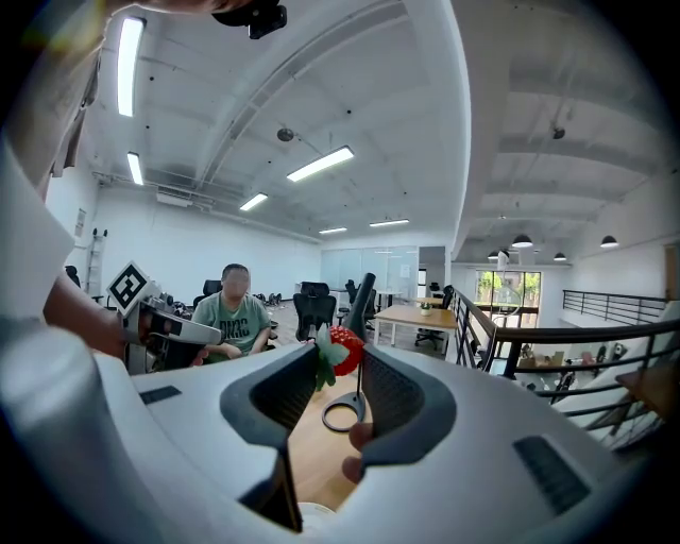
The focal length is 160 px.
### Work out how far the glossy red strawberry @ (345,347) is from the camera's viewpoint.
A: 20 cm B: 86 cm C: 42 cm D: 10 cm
D

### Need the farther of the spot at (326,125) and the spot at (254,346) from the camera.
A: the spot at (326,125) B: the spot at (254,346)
A

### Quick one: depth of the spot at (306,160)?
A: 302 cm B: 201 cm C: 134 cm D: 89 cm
A

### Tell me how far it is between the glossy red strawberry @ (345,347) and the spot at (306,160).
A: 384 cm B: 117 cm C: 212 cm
A

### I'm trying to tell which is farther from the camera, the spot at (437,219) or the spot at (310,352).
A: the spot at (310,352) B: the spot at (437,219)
B

